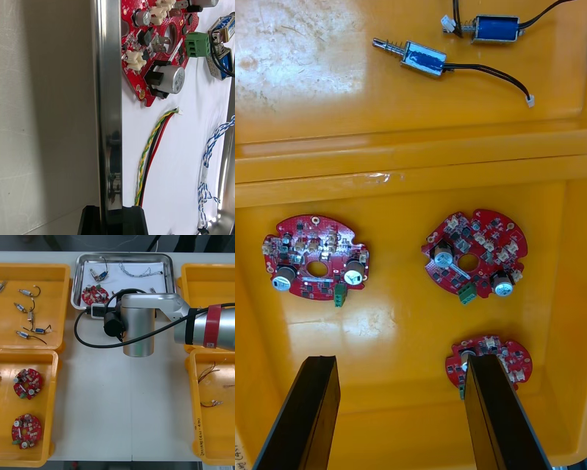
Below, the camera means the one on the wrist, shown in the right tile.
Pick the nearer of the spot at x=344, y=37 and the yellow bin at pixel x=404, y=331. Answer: The spot at x=344, y=37
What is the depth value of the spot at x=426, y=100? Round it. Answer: ~22 centimetres
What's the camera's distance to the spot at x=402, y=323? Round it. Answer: ~30 centimetres
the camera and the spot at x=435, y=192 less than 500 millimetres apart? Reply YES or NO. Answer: YES
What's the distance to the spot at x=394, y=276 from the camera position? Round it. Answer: ~27 centimetres
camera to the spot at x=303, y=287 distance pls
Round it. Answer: ~27 centimetres
